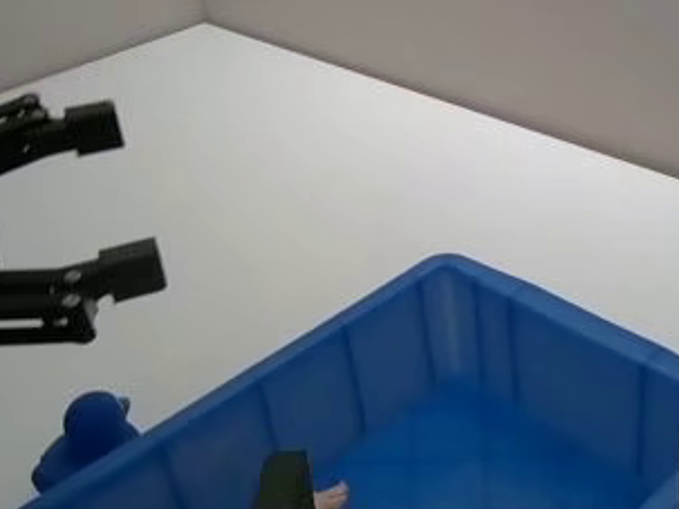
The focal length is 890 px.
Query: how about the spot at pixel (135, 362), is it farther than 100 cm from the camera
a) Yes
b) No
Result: b
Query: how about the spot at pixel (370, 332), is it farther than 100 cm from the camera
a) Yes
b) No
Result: b
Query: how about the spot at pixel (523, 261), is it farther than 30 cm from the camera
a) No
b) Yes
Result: b
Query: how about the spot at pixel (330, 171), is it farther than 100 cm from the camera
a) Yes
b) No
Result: b
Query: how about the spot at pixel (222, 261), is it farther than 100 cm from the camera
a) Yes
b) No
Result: b
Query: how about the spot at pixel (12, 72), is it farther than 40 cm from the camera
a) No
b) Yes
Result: b
